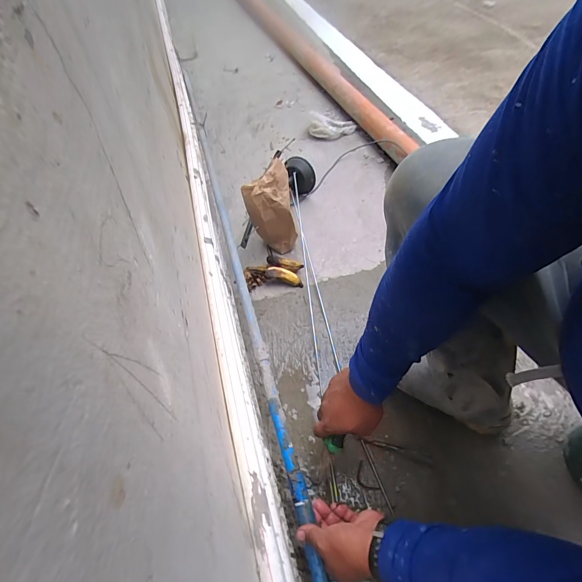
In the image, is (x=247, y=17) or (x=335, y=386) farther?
(x=247, y=17)

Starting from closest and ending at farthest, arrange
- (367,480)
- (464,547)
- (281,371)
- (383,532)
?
(464,547)
(383,532)
(367,480)
(281,371)

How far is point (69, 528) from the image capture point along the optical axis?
87 millimetres

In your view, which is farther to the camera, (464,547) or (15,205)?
(464,547)

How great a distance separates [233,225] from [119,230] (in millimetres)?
906

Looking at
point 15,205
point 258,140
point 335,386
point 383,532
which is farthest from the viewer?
point 258,140

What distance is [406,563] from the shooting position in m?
0.36

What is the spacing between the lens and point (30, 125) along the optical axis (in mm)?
117

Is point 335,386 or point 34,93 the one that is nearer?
point 34,93

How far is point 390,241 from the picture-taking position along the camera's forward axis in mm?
526

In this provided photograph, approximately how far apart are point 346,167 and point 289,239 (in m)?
0.45

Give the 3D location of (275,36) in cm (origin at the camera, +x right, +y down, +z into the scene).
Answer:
(-7.1, -114.5, 156.0)

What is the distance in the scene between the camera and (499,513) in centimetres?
59.2

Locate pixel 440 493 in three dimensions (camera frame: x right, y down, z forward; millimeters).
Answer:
(267, 360, 617)

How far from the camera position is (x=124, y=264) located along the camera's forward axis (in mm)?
192

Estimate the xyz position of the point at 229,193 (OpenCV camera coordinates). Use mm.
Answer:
(-203, -320, 1141)

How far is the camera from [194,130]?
101.5cm

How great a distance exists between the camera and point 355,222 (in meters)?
1.06

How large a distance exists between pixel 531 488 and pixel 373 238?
66.8 cm

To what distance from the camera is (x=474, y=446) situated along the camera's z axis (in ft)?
2.16

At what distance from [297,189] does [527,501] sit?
926 mm

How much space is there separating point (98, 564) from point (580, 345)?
0.36m

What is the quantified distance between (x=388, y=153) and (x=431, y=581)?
119.5 centimetres
